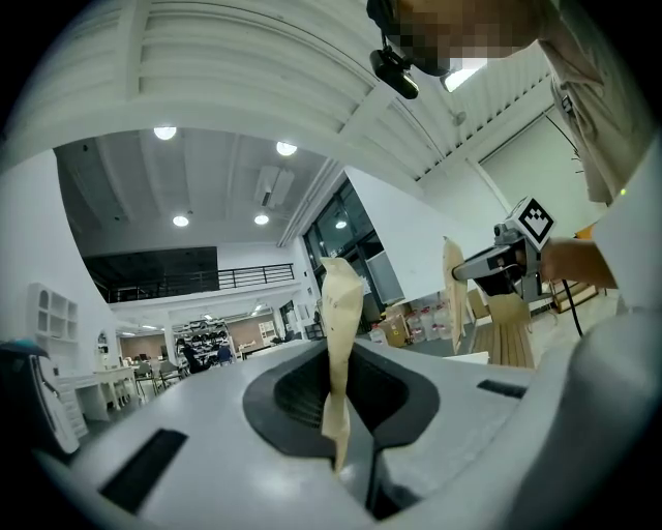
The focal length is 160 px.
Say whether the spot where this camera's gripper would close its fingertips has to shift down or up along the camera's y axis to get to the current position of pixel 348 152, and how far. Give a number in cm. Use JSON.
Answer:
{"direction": "up", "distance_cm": 120.0}

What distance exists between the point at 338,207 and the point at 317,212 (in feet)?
3.24

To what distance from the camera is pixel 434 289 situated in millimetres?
2670

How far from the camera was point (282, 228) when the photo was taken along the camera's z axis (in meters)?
7.55

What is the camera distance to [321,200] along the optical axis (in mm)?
5140

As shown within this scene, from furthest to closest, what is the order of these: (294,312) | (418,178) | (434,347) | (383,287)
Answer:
(294,312) → (383,287) → (418,178) → (434,347)

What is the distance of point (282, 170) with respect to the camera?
4.33 m

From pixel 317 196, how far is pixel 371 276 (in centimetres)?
334.3

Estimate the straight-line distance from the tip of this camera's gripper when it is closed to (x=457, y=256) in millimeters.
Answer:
263

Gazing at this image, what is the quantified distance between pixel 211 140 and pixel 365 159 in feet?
15.70

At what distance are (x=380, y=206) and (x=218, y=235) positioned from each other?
652.8cm

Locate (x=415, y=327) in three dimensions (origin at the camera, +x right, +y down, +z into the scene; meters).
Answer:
(1.492, 1.156, 2.479)

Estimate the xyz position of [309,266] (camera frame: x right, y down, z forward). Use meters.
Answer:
(-0.936, 0.146, 6.569)

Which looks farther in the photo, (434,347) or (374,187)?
(374,187)

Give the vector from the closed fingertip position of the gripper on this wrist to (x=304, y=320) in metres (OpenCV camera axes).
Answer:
(-1.173, 2.404, 6.288)

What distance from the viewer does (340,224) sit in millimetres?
5239

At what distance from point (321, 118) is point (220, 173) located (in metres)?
5.08

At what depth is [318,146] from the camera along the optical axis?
1.25m

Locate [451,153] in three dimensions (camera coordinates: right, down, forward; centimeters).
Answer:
(213.4, -195.5, 202.7)

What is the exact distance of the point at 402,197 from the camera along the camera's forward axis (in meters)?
2.98

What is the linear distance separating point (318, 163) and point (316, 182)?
1101mm

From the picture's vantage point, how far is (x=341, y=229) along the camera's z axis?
5.21 meters

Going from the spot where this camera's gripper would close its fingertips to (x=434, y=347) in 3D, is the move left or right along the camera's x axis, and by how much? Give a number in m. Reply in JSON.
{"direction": "right", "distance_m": 1.530}

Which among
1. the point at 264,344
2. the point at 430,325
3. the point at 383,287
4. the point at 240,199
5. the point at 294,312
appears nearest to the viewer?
the point at 430,325

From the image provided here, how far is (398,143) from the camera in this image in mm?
1670

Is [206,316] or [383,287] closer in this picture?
[383,287]

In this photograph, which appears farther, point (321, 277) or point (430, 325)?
point (321, 277)
